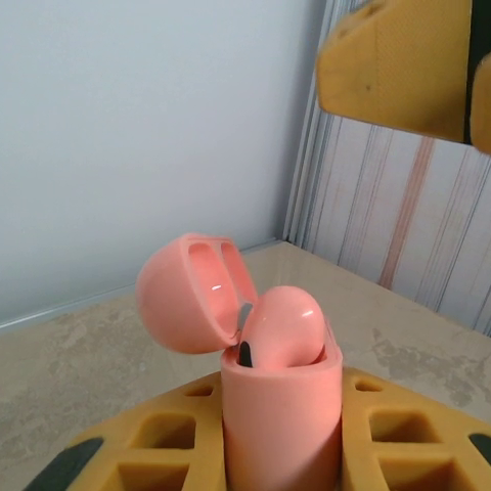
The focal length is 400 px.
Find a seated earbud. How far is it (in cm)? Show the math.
Pixel: (283, 335)
Endpoints: (243, 327), (324, 327)
Span in pixels = 324 − 243 = 81 px
Actual span ≈ 1.4 cm
Distance = focal length × actual span / span in pixels = 400 × 1.4 / 81 = 6.9 cm
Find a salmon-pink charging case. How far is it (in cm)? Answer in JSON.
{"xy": [194, 285], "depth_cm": 6.2}
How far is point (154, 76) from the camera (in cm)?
62.8
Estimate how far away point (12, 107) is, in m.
0.500
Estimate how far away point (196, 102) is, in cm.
70.8
